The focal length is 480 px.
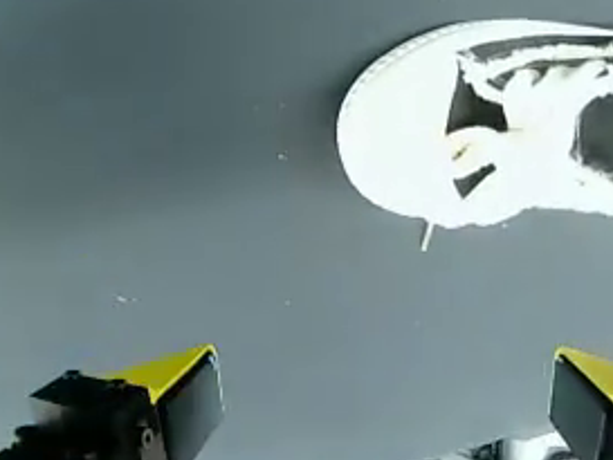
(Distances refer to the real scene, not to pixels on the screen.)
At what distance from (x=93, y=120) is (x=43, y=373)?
21.1 cm

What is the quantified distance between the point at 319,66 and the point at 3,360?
0.338 meters

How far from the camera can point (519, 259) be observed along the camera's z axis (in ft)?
0.936

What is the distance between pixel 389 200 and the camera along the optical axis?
238 mm

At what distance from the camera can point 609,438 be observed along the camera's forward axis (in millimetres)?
69

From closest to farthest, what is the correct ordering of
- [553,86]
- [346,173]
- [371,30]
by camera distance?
[553,86], [371,30], [346,173]

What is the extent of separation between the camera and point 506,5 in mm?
226

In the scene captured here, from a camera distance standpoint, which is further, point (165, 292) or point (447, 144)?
point (165, 292)

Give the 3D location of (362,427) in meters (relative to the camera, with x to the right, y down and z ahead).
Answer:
(0.038, 0.152, 0.339)

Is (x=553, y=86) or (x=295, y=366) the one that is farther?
(x=295, y=366)

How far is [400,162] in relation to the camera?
0.716ft

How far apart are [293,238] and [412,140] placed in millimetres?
101

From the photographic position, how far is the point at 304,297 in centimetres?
29.6

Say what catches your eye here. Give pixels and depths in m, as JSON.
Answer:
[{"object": "shoe", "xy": [553, 120], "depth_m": 0.171}]

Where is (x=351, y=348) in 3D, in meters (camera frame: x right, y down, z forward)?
(0.028, 0.080, 0.310)

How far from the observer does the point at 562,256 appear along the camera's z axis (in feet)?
0.935

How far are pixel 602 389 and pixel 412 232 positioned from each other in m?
0.207

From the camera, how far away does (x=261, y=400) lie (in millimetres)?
329
